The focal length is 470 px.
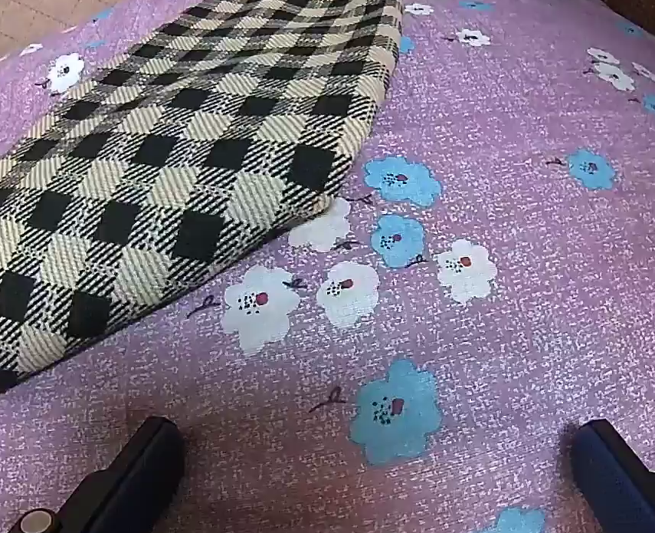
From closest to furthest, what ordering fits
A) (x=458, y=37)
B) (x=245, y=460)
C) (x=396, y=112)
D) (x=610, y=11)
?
(x=245, y=460), (x=396, y=112), (x=458, y=37), (x=610, y=11)

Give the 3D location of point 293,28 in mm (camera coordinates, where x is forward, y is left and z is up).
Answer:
(218, 19, 120)

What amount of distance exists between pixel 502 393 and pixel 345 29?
18.2cm

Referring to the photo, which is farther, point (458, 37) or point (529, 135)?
point (458, 37)

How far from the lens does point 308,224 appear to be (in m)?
0.15

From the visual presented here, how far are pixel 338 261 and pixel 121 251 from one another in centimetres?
6.4

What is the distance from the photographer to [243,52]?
0.663ft

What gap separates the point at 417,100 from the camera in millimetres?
189

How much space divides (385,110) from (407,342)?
105 millimetres

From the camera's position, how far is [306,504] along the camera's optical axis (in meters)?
0.10

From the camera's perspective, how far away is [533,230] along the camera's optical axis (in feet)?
0.47

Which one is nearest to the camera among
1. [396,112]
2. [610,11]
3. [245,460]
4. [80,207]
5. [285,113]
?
[245,460]

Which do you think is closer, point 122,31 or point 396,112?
point 396,112

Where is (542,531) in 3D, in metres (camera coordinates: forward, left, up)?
(0.087, -0.048, -0.060)

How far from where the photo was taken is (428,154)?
16.7cm

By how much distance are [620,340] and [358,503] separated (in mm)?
86

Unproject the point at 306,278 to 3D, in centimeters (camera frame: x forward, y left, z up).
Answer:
(13.6, 0.6, -0.4)

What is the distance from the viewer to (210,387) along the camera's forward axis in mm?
118

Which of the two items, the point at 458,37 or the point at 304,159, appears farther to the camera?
the point at 458,37

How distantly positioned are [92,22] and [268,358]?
0.31 meters

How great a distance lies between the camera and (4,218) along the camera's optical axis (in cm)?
12.6

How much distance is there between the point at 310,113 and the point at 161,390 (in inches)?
3.83

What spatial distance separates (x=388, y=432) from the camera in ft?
0.35
